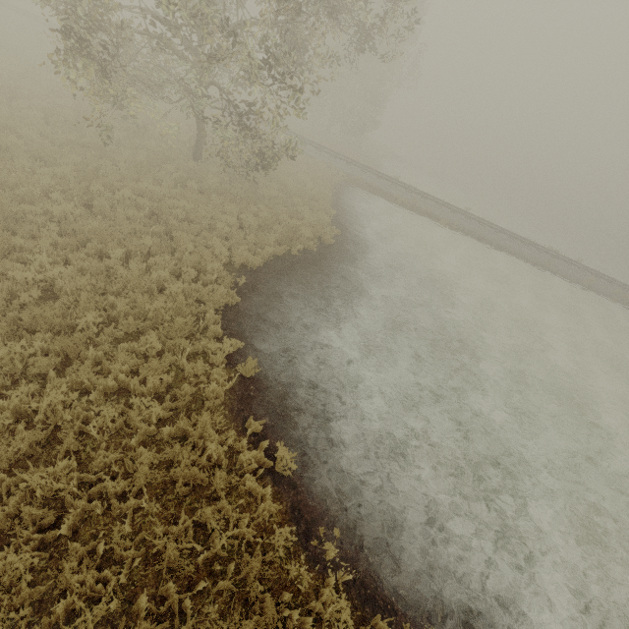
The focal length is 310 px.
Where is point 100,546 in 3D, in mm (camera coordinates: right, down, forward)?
(-2745, 2985, 4039)

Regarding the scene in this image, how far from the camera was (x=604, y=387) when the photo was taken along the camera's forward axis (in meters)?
14.3

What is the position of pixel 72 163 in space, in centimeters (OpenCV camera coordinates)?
(-839, -522, 1089)

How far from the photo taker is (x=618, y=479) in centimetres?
972

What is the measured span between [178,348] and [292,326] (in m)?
3.33

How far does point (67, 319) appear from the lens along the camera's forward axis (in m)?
6.45

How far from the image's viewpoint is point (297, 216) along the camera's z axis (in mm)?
14477

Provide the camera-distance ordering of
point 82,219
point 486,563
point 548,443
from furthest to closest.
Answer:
point 548,443, point 82,219, point 486,563

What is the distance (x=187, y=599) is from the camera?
4000mm

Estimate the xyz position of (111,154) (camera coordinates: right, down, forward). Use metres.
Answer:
(-7.95, -6.25, 12.31)

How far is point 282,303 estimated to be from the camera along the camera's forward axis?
32.5 ft

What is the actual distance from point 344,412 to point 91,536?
505 centimetres

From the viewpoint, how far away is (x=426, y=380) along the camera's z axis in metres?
9.77

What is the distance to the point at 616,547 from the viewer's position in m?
7.71

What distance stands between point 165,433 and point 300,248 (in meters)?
9.11

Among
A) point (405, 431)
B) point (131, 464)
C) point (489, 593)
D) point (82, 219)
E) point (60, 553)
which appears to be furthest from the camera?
point (82, 219)

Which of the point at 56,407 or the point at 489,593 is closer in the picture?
the point at 56,407

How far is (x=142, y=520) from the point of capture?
4.61 meters

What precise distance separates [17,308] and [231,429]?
4909 millimetres

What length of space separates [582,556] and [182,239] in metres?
13.1

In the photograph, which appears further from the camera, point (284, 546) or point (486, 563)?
point (486, 563)

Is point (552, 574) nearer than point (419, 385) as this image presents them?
Yes
